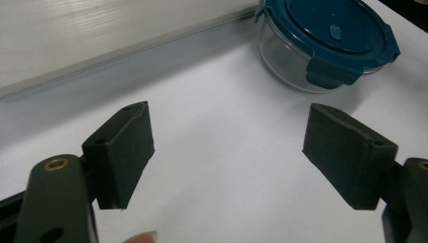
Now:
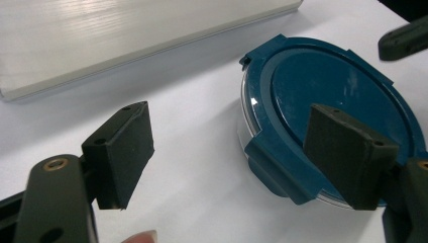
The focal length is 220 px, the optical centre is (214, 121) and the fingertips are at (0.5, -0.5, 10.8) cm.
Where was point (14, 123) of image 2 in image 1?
[5, 120]
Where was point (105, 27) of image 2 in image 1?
[91, 25]
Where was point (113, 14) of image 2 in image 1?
[100, 12]
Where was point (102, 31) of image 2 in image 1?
[88, 29]
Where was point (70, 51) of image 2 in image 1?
[56, 49]
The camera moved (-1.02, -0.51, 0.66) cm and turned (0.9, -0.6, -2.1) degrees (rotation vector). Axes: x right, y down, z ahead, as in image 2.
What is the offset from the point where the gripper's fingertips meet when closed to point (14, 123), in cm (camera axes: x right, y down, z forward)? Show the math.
In image 1: (5, 120)
Lens distortion: small
Corrected for the turn = (5, 120) rotated by (-0.9, 0.6, 2.1) degrees = (9, 116)
Parallax in y = 116 - 123 = -7 px, too small to triangulate
Depth by eye: about 17.2 cm
Right of the camera: about -15.8 cm
Down from the camera: about 0.1 cm
Offset = (right, down, depth) - fingertips = (-15.8, 0.1, 17.2) - (0.5, -0.5, 10.8) = (-16.3, 0.6, 6.4) cm
Between the fingers? no
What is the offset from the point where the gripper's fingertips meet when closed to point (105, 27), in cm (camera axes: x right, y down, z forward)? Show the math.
In image 1: (91, 25)
Lens distortion: small
Corrected for the turn = (91, 25) rotated by (-0.9, 0.6, 2.1) degrees = (98, 25)
Parallax in x = 98 - 105 = -7 px, too small to triangulate
Depth by eye: about 22.4 cm
Right of the camera = (x - centre x) * depth / focal length = (105 - 214) * 22.4 / 220 = -11.1 cm
Down from the camera = (y - centre y) * depth / focal length = (27 - 121) * 22.4 / 220 = -9.6 cm
Offset = (right, down, depth) - fingertips = (-11.1, -9.6, 22.4) - (0.5, -0.5, 10.8) = (-11.6, -9.1, 11.6) cm
Between the fingers? no
